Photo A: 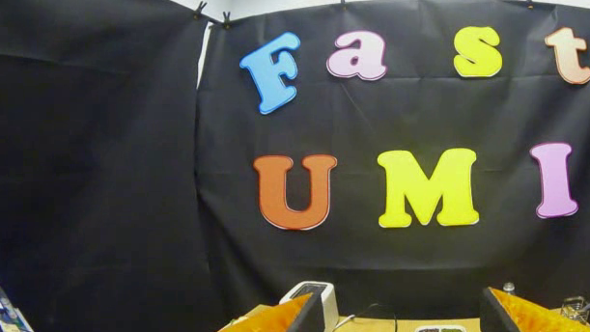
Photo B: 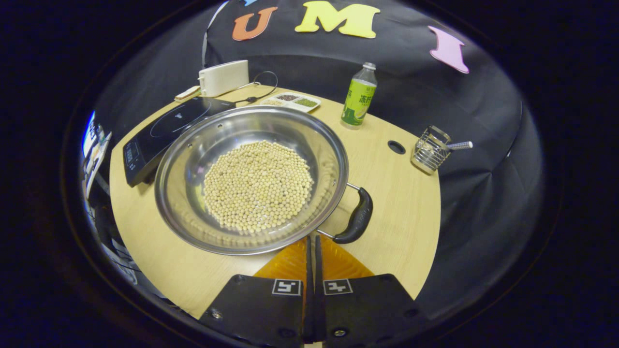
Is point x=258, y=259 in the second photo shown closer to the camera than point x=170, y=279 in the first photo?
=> yes
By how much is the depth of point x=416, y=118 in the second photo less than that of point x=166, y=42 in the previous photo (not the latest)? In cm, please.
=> 64.4 cm
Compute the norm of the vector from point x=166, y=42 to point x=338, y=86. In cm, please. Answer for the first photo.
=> 76.5 cm
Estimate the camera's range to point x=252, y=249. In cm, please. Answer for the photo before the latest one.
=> 109.7 cm
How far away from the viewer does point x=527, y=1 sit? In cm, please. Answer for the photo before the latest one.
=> 80.7 cm
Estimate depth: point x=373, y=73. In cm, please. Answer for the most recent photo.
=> 26.4 cm
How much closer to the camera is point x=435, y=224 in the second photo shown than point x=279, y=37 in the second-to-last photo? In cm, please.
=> 94.3 cm
